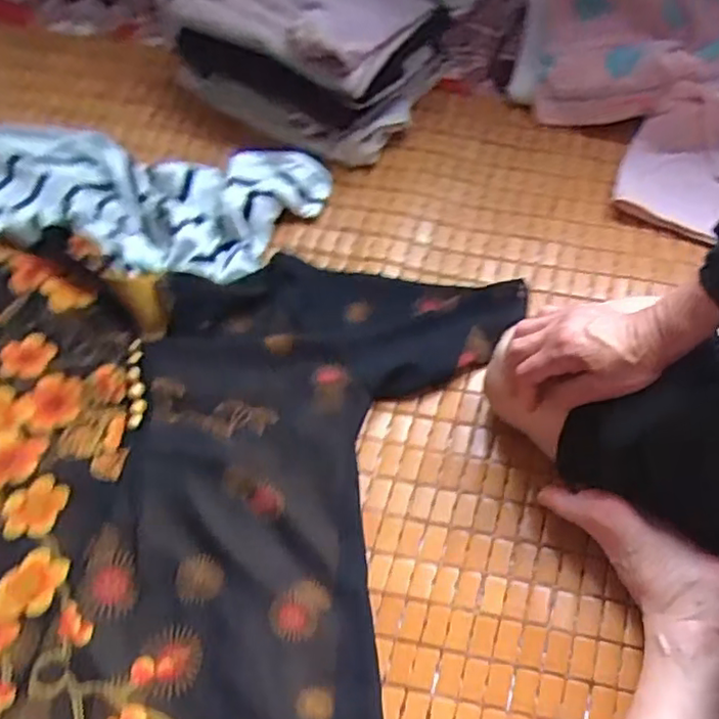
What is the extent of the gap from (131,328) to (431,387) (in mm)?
309

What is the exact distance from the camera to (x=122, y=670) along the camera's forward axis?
0.53m

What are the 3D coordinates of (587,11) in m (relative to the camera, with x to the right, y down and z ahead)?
(0.283, -0.406, 0.808)

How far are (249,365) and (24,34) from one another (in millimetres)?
653

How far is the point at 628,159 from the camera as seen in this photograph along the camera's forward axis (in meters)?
0.75

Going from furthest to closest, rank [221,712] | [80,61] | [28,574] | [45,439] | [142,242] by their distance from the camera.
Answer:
[80,61]
[142,242]
[45,439]
[28,574]
[221,712]

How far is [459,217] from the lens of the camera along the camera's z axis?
767 mm

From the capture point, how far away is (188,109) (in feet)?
3.08

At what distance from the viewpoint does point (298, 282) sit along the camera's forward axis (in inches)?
28.33

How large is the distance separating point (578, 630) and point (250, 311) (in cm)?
44.8

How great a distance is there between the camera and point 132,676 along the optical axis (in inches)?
20.46

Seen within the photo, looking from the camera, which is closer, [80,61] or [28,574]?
[28,574]

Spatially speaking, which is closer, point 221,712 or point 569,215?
point 221,712

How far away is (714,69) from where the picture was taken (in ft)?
2.37

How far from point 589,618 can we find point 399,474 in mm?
215

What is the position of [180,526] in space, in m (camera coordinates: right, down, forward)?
(-0.145, 0.148, 0.578)

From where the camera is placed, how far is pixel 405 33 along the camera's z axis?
0.79m

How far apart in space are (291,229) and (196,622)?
1.467 feet

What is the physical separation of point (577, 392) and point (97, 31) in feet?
2.97

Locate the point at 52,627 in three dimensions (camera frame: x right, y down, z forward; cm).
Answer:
(-23.9, 22.2, 55.1)

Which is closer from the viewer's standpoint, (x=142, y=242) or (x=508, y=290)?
(x=508, y=290)

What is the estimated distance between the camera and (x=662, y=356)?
17.24 inches

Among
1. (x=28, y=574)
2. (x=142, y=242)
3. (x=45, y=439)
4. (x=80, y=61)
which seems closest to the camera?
(x=28, y=574)
